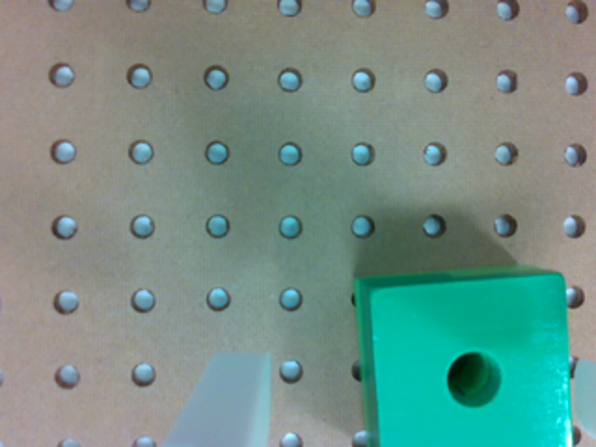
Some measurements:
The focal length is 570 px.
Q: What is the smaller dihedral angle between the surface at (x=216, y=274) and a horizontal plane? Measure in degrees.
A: 0 deg
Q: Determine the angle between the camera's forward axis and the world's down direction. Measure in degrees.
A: 4 deg
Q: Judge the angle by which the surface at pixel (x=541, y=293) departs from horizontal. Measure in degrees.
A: 2 deg
